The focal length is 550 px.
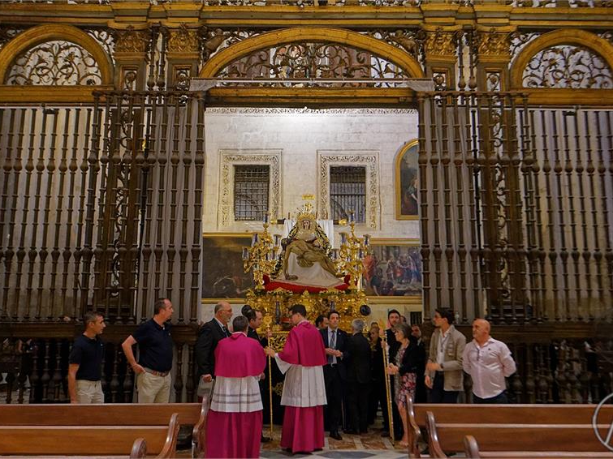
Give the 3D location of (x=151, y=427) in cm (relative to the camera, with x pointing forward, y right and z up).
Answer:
(364, -102, -131)

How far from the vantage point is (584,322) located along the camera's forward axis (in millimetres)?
7204

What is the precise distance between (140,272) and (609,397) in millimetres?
5530

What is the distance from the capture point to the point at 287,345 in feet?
19.7

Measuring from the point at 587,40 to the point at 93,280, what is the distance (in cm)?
805

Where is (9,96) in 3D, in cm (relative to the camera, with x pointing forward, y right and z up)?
(812, -436, 196)

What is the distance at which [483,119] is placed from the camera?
7.92 meters

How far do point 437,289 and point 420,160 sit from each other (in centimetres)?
179

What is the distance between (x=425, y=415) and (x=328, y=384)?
2.94m

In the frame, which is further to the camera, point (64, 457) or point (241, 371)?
point (241, 371)

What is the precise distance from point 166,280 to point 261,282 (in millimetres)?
3445

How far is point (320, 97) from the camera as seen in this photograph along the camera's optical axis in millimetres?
8116

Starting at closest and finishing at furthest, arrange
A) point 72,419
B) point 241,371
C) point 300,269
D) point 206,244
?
point 72,419 < point 241,371 < point 300,269 < point 206,244

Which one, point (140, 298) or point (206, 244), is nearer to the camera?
point (140, 298)

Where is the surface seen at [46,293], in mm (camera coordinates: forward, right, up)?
(8121, -3816, -936)

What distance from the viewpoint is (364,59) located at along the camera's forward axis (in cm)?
835

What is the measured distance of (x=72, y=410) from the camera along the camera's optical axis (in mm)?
4377

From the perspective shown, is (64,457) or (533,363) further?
(533,363)

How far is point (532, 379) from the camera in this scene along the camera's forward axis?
268 inches

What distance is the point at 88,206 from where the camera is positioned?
7457 millimetres

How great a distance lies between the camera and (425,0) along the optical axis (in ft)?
27.2

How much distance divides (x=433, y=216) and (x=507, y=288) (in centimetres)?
136

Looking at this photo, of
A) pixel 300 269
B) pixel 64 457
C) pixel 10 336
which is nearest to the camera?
pixel 64 457
